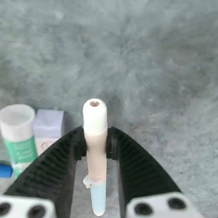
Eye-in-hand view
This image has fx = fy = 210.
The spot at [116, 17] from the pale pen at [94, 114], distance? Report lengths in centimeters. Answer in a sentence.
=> Measured in 3D, the distance from the spot at [116, 17] to the pale pen at [94, 114] is 4.6 cm.
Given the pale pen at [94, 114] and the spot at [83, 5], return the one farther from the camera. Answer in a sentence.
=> Out of the pale pen at [94, 114] and the spot at [83, 5], the one further from the camera is the pale pen at [94, 114].
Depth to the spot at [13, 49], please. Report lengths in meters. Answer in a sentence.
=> The spot at [13, 49] sits 0.099 m from the camera.
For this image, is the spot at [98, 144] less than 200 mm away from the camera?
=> Yes.
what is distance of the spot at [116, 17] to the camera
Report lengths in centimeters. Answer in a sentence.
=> Relative to the camera, the spot at [116, 17] sits at a depth of 8.7 cm.
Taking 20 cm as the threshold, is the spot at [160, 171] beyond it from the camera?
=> No.
